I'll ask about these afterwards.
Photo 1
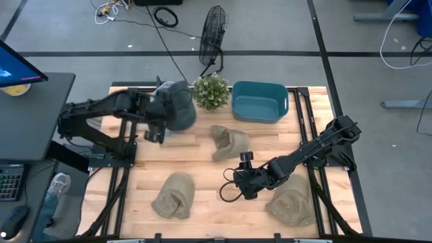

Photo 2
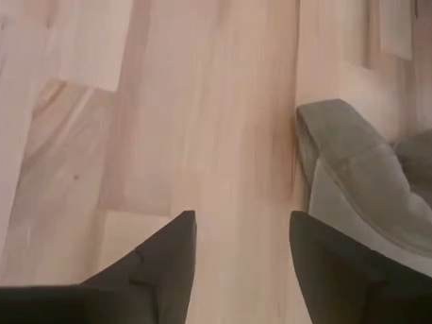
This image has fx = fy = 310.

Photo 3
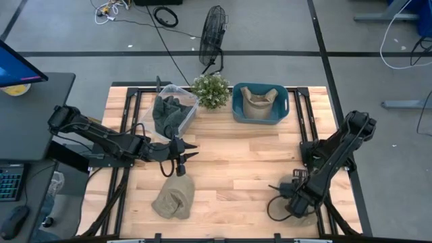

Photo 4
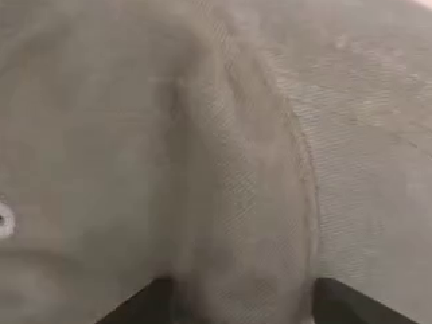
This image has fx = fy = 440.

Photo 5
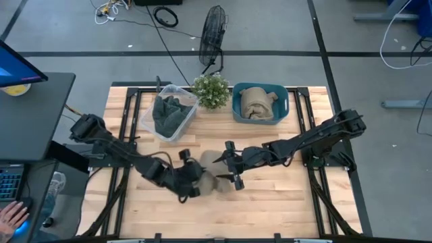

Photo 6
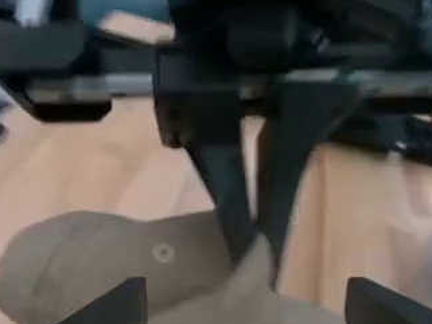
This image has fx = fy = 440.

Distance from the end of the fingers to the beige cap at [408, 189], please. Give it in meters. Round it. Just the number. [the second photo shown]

0.14

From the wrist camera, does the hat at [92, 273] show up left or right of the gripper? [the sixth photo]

left

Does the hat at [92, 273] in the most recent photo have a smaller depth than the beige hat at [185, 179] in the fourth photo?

No.

